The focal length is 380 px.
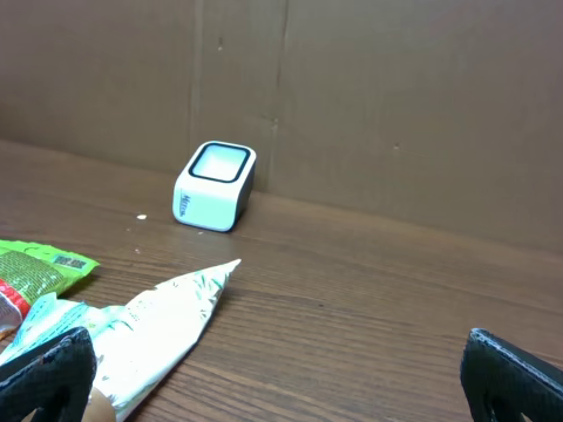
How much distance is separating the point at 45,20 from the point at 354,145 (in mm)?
577

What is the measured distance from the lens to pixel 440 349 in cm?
36.8

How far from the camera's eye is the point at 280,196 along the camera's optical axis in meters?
0.659

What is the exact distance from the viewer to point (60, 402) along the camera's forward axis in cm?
8.2

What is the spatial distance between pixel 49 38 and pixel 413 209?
69.3 centimetres

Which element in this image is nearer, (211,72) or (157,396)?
(157,396)

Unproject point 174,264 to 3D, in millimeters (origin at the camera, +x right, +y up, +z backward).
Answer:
(-124, -62, -438)

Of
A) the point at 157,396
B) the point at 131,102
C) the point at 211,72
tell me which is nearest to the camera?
the point at 157,396

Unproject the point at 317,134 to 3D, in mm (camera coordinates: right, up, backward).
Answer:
(57, 123, -611)

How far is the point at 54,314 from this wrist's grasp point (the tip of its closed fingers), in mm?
266

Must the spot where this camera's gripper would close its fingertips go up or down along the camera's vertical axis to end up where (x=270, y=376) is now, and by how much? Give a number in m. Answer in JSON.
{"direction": "down", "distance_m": 0.102}

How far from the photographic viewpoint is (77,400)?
0.088m

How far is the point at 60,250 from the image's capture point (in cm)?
39.8

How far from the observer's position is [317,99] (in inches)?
23.27

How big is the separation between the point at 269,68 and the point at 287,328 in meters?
0.404

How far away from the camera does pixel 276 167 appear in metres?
0.647

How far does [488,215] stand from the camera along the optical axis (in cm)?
59.5

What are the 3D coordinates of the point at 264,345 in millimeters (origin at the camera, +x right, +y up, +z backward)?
(-15, -122, -344)

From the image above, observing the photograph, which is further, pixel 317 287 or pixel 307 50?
pixel 307 50

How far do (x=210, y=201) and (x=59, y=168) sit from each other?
0.336m

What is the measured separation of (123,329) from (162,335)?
0.031m

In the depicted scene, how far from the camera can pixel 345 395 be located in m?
0.306

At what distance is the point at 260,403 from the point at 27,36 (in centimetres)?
73.9

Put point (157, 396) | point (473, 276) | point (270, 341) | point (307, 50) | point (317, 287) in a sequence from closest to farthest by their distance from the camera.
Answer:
point (157, 396) → point (270, 341) → point (317, 287) → point (473, 276) → point (307, 50)

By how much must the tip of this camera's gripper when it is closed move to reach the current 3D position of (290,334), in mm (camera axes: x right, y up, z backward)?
(10, -82, -265)

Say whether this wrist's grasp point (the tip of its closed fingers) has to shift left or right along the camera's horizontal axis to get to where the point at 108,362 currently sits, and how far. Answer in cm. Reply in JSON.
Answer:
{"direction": "left", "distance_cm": 11.6}

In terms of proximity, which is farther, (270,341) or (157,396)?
(270,341)
